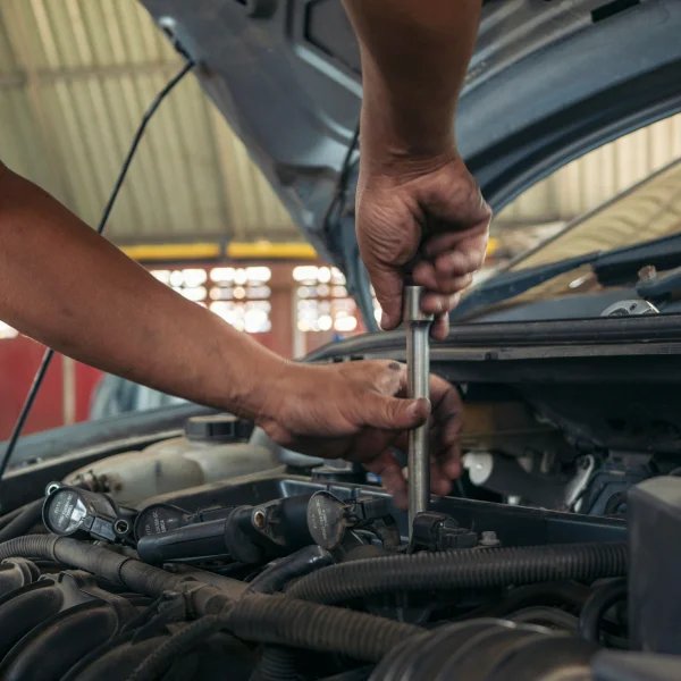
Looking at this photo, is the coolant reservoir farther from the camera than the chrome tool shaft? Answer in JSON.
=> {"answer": true}
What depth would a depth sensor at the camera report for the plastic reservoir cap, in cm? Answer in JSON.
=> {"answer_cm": 128.6}
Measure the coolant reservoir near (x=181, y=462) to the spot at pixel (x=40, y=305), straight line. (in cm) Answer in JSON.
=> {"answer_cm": 27.6}
